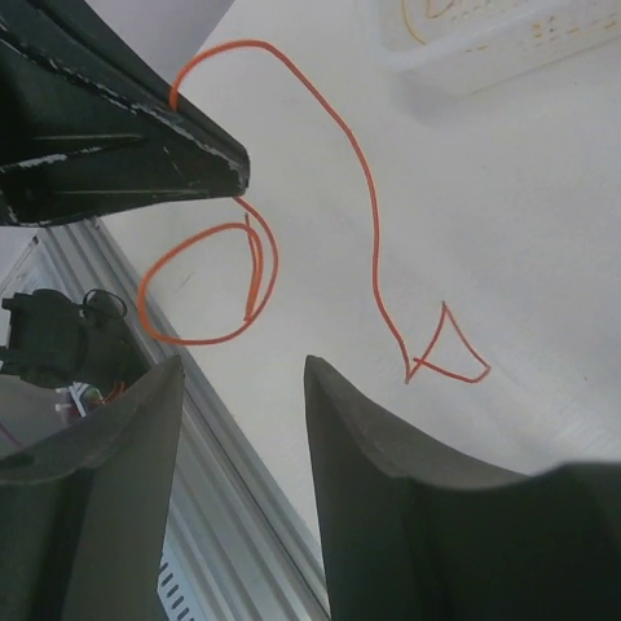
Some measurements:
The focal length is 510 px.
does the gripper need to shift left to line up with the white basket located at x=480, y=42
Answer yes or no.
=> No
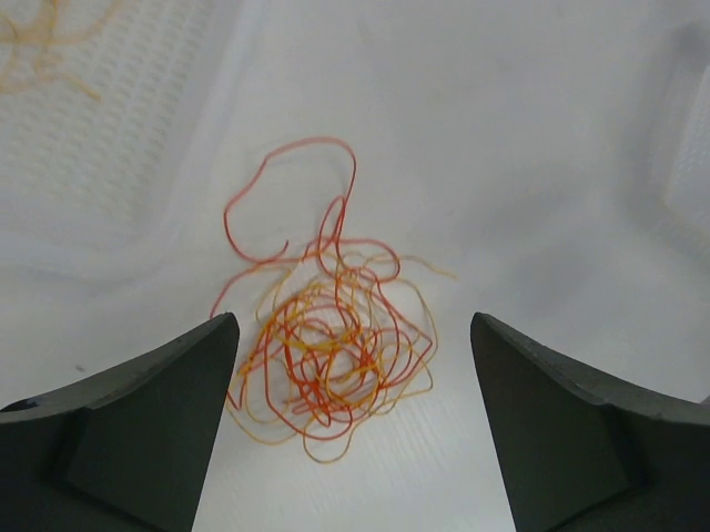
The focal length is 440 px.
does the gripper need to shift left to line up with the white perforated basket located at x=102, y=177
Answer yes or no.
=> Yes
